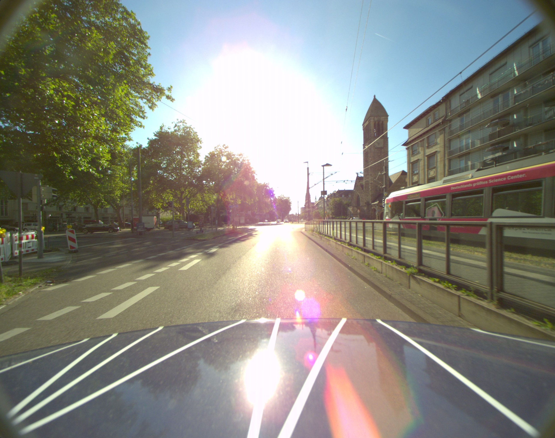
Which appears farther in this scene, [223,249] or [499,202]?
[223,249]

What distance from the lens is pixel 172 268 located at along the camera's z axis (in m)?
6.88

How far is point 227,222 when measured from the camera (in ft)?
190

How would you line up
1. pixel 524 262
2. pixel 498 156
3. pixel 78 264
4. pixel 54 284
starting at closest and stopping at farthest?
pixel 54 284
pixel 524 262
pixel 78 264
pixel 498 156

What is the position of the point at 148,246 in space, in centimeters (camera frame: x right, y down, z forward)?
(-852, 167, 1276)

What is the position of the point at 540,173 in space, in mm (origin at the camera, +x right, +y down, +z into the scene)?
(8305, -1521, 6174)

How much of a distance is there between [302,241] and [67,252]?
14.3m

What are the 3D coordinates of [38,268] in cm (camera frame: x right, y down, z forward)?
(-909, 177, 737)

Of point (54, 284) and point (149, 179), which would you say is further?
point (149, 179)

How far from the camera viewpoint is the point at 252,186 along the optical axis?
43895 mm

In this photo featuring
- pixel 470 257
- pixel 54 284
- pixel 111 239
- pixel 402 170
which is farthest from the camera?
pixel 402 170

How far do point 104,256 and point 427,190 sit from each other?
17505 millimetres

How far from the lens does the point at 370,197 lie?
254 ft

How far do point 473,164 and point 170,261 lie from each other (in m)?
34.4

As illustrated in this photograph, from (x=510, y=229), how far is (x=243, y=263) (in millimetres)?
9701

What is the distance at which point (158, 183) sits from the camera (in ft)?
113

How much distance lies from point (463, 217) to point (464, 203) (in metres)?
0.61

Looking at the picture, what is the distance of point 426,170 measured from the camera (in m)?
32.2

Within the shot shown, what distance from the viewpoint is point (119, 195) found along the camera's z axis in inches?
1864

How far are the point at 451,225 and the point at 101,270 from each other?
1502 cm

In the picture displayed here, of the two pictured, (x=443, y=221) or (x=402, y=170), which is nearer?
(x=443, y=221)

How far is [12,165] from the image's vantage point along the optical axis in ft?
51.2

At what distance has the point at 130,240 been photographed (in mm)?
16915
